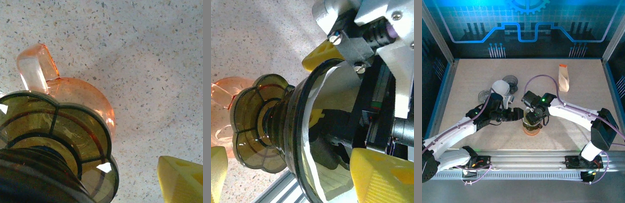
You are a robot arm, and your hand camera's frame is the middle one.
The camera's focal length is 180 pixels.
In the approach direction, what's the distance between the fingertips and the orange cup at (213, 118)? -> 119 millimetres
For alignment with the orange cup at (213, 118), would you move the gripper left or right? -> Left
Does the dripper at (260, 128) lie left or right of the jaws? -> Left
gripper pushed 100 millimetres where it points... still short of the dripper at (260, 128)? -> No
